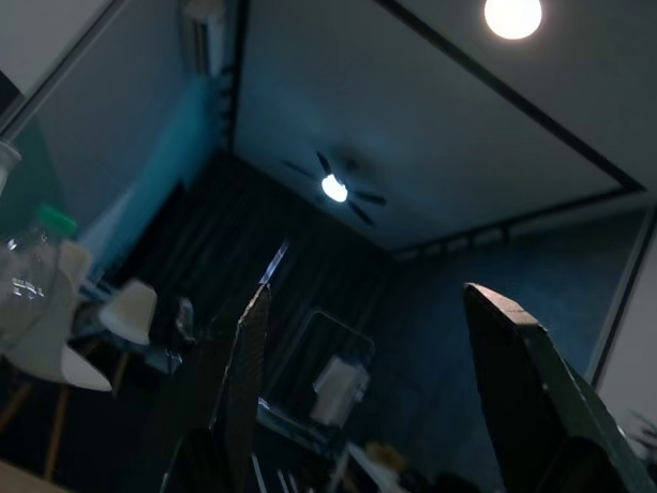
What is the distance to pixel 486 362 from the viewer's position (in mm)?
92

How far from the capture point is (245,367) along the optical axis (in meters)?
0.081

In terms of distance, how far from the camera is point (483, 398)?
0.301 ft

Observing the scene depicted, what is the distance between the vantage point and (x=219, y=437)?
0.211 feet

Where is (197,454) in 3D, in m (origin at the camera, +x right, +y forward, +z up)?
(-0.019, 0.062, -0.031)

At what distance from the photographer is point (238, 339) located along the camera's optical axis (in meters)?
0.077

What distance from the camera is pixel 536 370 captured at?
0.072 metres

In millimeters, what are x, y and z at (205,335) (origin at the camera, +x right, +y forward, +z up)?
(-23, 79, -17)

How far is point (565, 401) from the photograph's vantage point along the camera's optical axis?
6.7 centimetres

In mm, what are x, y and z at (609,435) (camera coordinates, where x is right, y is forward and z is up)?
(42, 62, -28)

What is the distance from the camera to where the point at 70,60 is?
1.115m

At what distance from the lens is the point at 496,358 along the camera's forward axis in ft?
0.283
